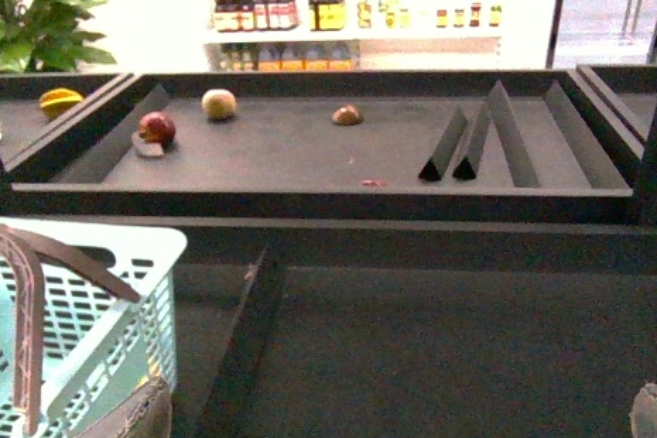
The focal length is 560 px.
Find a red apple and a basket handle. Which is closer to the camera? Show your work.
Red apple: at (154, 127), depth ~ 126.2 cm
Basket handle: at (23, 247), depth ~ 37.7 cm
Compare the depths: 37.7 < 126.2
Closer: basket handle
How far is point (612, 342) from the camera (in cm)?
71.0
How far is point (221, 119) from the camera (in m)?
1.432
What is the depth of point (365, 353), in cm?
70.3
